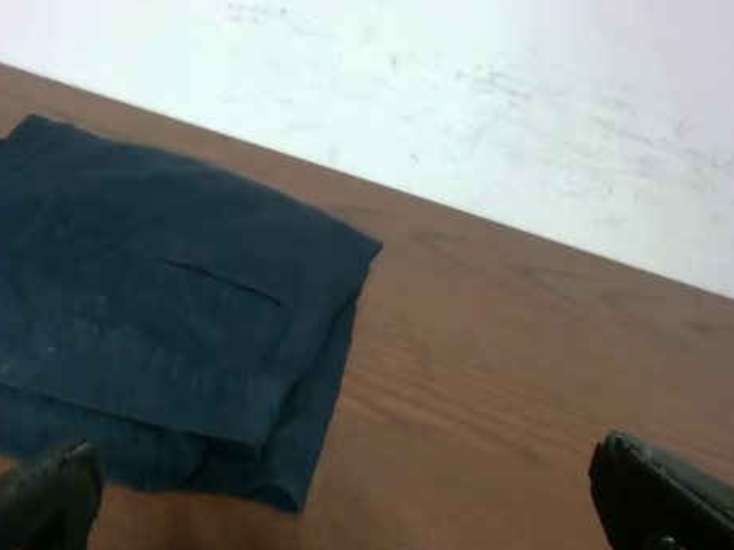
Work out how far the spot at pixel (697,378) is from the camera's viewpoint.
(a) 49 inches (b) 30 inches (c) 18 inches (d) 11 inches
c
From this vantage point, how far off is the spot at pixel (36,505)?
(a) 2 inches (b) 5 inches (c) 3 inches (d) 1 inch
c
Depth estimate for the spot at pixel (164,324), please.
(a) 97 inches (b) 46 inches (c) 11 inches (d) 22 inches
c
Are the camera and the spot at pixel (84,449) separated by more than 2 inches?
(a) No (b) Yes
b
Check which of the spot at pixel (16,341) and the spot at pixel (644,534) is farther from the camera.
(a) the spot at pixel (644,534) (b) the spot at pixel (16,341)
b
Tell me the distance from the viewpoint to the spot at pixel (296,470).
(a) 10 inches (b) 22 inches
a
